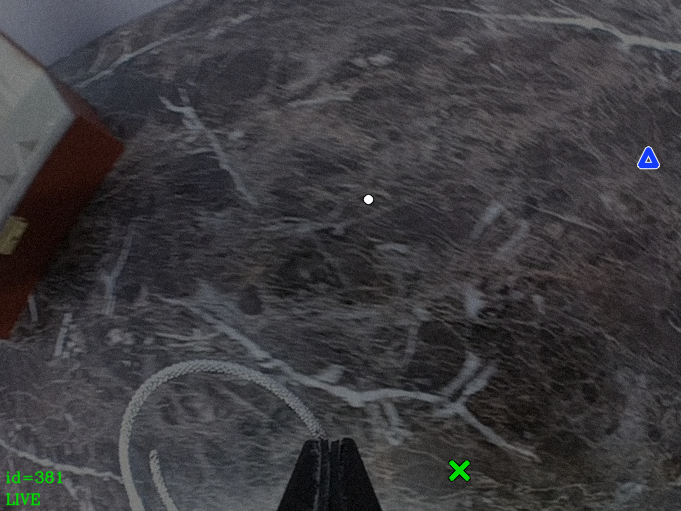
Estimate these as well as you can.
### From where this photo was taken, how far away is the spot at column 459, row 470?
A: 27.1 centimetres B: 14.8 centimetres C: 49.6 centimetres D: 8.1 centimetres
B

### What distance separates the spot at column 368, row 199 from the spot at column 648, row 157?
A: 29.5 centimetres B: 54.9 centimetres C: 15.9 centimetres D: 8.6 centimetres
C

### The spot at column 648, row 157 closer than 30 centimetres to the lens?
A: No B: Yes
B

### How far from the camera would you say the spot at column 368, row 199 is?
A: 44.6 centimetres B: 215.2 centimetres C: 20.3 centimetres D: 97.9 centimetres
C

